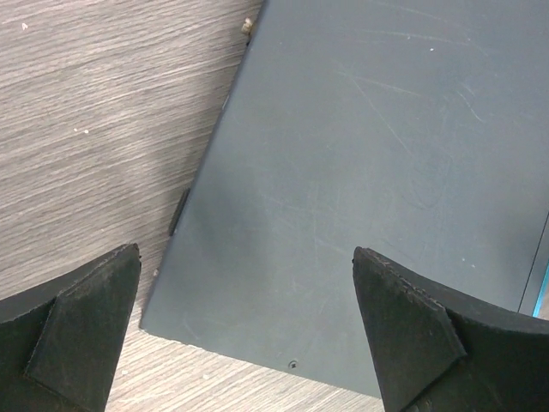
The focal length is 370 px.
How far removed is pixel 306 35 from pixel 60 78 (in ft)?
0.52

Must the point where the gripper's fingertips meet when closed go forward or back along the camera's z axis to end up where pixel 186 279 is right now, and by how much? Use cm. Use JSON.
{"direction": "forward", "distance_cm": 6.4}

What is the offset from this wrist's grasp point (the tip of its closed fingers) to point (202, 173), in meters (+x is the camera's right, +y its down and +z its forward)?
(-0.030, -0.038, 0.066)

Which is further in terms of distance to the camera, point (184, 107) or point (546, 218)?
point (546, 218)

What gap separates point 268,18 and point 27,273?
8.57 inches

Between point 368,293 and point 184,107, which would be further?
point 184,107

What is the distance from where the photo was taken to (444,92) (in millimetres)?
271

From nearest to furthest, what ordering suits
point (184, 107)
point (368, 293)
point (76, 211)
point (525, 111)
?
point (368, 293)
point (76, 211)
point (184, 107)
point (525, 111)

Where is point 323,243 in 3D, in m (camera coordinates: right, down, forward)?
(0.031, 0.024, 0.241)

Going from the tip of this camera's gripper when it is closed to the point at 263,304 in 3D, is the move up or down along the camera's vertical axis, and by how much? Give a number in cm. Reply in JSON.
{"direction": "down", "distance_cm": 4.2}

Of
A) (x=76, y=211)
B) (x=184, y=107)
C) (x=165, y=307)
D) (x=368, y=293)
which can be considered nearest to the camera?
(x=368, y=293)

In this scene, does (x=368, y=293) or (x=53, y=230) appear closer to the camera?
(x=368, y=293)

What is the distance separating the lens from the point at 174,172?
0.25 metres

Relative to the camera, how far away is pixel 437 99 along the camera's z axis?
0.27 metres

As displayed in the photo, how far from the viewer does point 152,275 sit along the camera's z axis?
0.25 meters

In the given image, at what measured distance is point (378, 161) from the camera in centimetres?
25.4

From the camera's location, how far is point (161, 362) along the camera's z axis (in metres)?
0.25

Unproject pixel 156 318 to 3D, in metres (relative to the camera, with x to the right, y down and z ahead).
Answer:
(-0.067, 0.064, 0.207)

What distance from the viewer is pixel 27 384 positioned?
0.235ft

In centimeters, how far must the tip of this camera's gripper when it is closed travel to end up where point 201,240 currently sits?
7.3

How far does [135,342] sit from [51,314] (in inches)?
7.16

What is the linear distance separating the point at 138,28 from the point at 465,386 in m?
0.26

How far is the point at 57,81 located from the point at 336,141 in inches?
7.15

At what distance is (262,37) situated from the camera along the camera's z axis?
0.22 meters

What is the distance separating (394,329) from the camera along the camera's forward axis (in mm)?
110

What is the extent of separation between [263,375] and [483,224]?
19.9 cm

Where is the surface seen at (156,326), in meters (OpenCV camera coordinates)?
(-0.068, 0.069, 0.207)
